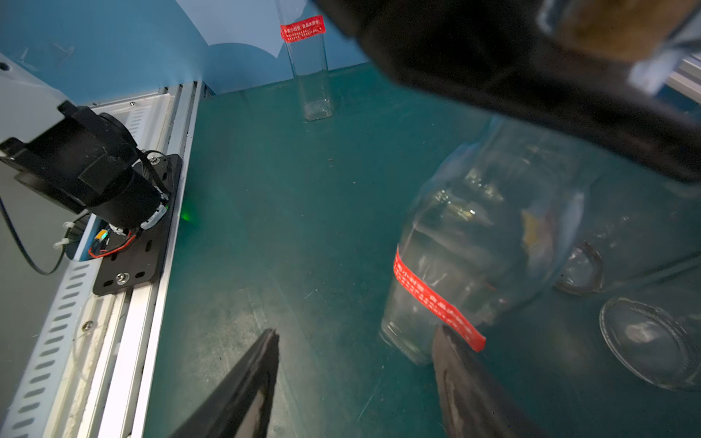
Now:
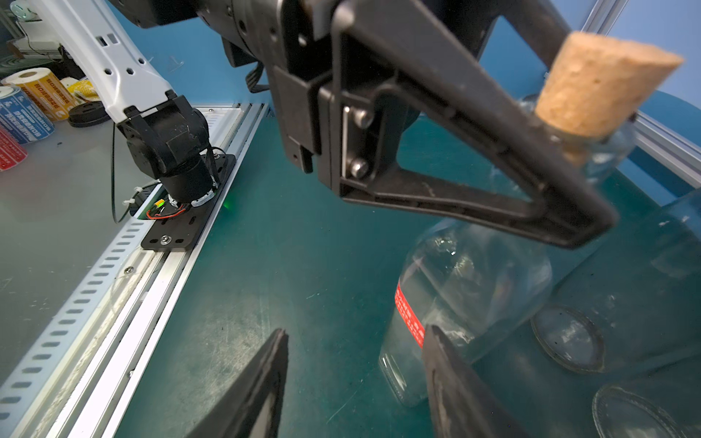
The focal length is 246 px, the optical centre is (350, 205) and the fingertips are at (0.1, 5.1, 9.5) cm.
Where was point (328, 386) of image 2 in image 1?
[351, 383]
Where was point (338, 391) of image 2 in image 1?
[362, 384]
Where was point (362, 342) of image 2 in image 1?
[374, 327]
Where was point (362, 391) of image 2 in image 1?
[386, 377]
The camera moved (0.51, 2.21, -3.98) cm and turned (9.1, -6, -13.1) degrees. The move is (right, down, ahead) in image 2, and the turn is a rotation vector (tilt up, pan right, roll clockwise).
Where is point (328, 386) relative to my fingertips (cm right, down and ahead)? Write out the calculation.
Same point in image 1: (351, 383)
Lens distortion: small
Without the rotation = (351, 383) rotated by (-9.1, 6, 13.1) degrees = (328, 448)
Shift in y = 448 - 386 = 62 px
Pixels from centre = 448 - 205 = 243 px
Depth = (focal length * move down - pixels from centre * move ahead) / shift = (246 * 2.21 - 243 * (-3.98)) / 62 = (543.66 - (-967.14)) / 62 = 1510.8 / 62 = 24.4 cm
Right of the camera: about -2.2 cm
Down from the camera: about 16.8 cm
Offset = (right, down, depth) - fingertips = (-2.2, 16.8, 24.4) - (0.1, 5.1, 9.5) = (-2.3, 11.7, 14.9) cm
Would closing now pinch that exact spot? no
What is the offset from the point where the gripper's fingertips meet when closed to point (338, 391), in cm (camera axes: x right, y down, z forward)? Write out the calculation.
Same point in image 1: (362, 384)
Lens distortion: small
Without the rotation = (362, 384) rotated by (-9.1, 6, 13.1) degrees = (339, 453)
Shift in y = 453 - 391 = 62 px
Pixels from centre = 453 - 205 = 248 px
Depth = (focal length * move down - pixels from centre * move ahead) / shift = (246 * 2.21 - 248 * (-3.98)) / 62 = (543.66 - (-987.04)) / 62 = 1530.7 / 62 = 24.7 cm
Right of the camera: about -1.2 cm
Down from the camera: about 17.4 cm
Offset = (right, down, depth) - fingertips = (-1.2, 17.4, 24.7) - (0.1, 5.1, 9.5) = (-1.3, 12.3, 15.2) cm
Would closing now pinch that exact spot? no
